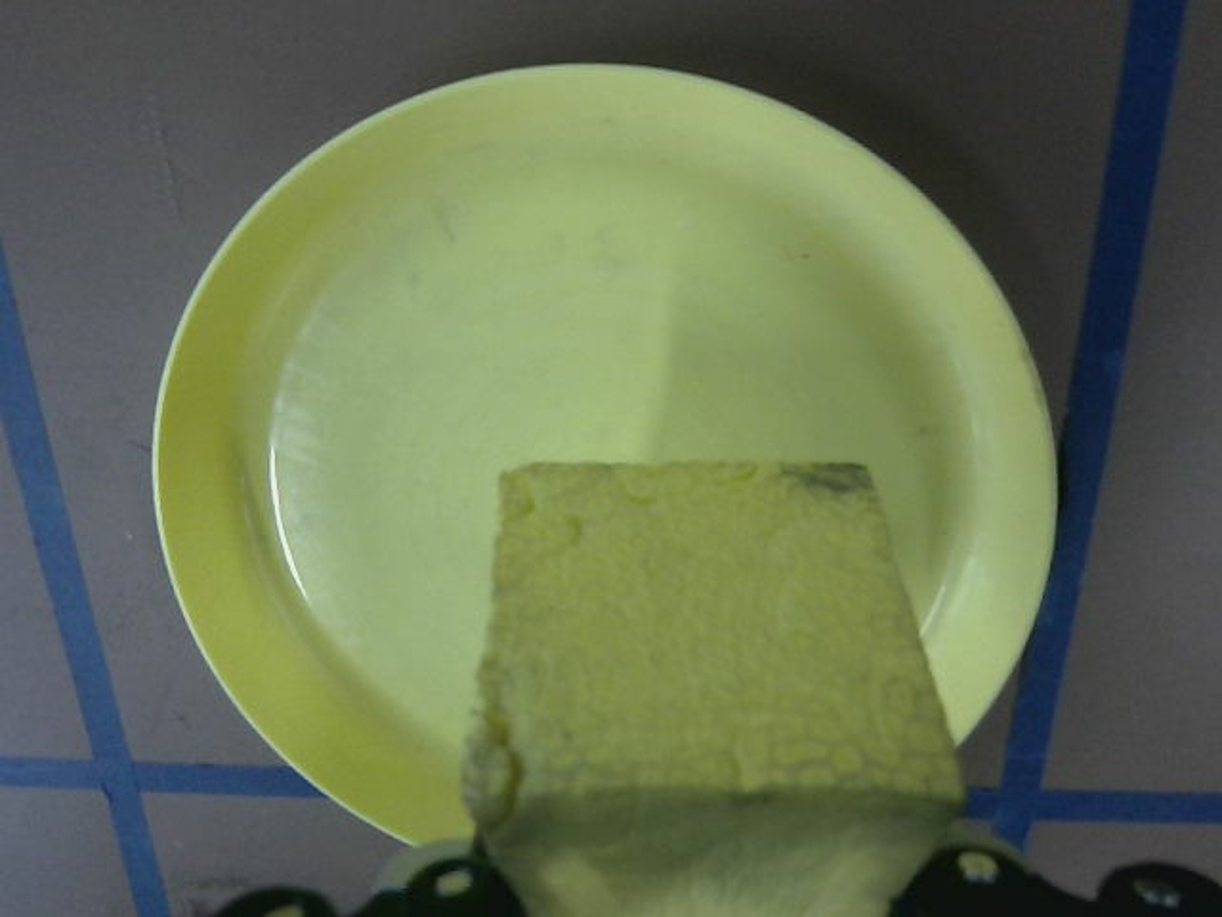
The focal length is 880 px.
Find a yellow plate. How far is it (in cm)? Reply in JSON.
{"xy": [380, 381], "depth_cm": 19.1}
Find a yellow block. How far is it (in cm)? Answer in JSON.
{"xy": [711, 652], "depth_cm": 11.5}
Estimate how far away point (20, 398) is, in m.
0.199
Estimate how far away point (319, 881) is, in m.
0.246
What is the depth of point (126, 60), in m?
0.172
